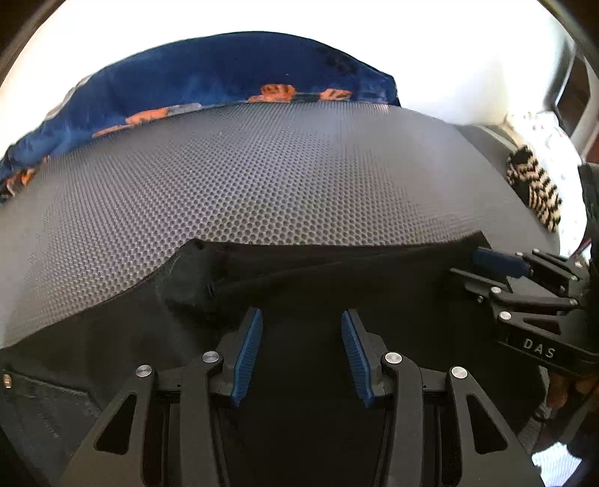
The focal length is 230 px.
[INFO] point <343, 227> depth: 7.0 inches.
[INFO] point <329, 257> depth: 5.8 inches.
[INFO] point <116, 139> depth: 8.4 inches.
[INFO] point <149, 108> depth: 8.4 inches.
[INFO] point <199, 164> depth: 7.8 inches.
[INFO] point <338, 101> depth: 12.8 inches.
